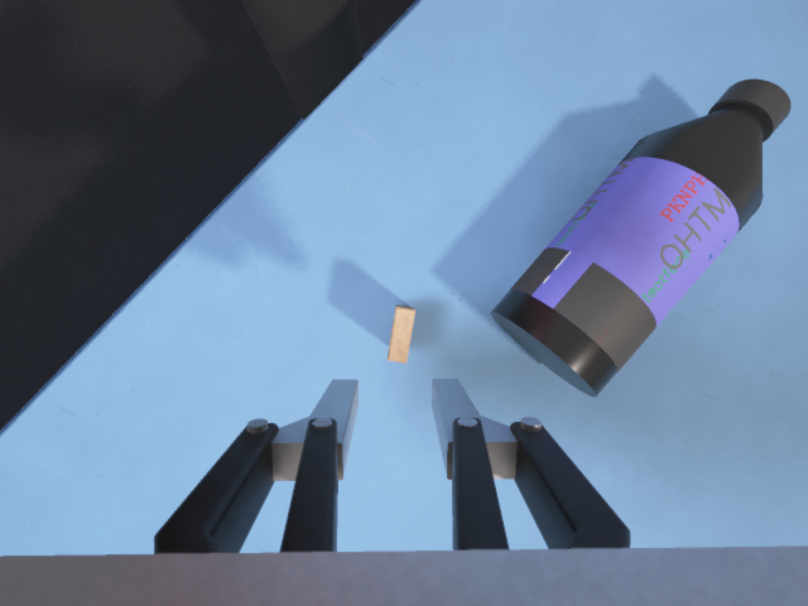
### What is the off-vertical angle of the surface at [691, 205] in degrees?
83 deg.

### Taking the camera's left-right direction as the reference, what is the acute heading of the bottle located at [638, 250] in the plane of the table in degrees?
49 deg.

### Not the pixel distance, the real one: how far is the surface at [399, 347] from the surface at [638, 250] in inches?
4.3in.

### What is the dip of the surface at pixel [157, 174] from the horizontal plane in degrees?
90 deg.

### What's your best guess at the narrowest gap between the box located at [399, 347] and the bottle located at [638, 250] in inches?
1.5in.

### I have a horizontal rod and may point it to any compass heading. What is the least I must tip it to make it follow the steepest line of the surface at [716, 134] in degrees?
40 deg.

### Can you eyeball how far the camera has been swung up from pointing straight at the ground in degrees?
1 deg.

